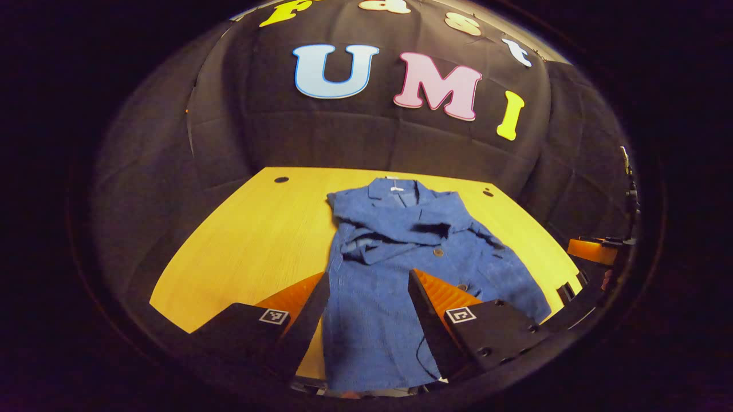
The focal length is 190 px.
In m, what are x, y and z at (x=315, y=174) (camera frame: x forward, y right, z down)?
(0.697, -0.203, -0.161)

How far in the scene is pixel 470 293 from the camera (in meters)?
0.24

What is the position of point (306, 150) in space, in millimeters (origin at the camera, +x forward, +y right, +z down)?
(716, -254, -292)

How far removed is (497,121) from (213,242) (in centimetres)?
113.1

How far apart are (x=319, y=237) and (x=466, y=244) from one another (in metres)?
0.32

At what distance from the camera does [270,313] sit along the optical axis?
7.0 centimetres

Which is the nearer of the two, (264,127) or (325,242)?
(325,242)

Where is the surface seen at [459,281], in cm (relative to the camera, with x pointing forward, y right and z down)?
(27.0, 16.4, 14.1)

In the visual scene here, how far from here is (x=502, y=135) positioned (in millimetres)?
624

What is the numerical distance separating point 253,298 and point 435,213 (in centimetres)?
46.6

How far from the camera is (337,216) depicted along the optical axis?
402 millimetres

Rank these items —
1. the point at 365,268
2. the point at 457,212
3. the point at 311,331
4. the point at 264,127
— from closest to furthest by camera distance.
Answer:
1. the point at 311,331
2. the point at 365,268
3. the point at 457,212
4. the point at 264,127

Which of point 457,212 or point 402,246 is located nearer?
point 402,246

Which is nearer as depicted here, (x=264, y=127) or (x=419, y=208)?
(x=419, y=208)

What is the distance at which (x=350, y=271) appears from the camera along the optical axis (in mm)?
291

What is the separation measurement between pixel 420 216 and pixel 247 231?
0.42m

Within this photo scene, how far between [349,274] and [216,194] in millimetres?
867

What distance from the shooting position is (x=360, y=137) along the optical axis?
0.69 meters

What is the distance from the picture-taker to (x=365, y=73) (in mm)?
511

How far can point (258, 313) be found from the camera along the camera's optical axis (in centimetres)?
6.8

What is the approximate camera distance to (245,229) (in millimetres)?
365

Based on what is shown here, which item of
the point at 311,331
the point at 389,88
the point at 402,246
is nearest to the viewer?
the point at 311,331

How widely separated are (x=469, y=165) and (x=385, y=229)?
652 millimetres
